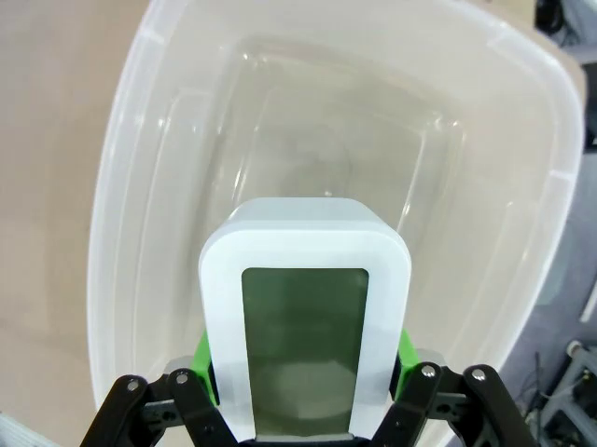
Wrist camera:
If you stretched a string from the bare clock at (305, 370) straight to pixel (397, 391), how long would it be?
(A) 0.010 metres
(B) 0.033 metres
(C) 0.015 metres
(D) 0.022 metres
B
Tell me how far into the scene the bare clock at (305, 370) sits, measured from the camera.
(A) 0.034 metres
(B) 0.108 metres
(C) 0.192 metres
(D) 0.060 metres
B
Which would the camera see as farther away: pixel (490, 72) or pixel (501, 228)?
(A) pixel (490, 72)
(B) pixel (501, 228)
B
i need the depth for pixel (301, 309)
(A) 0.052 metres
(B) 0.026 metres
(C) 0.101 metres
C
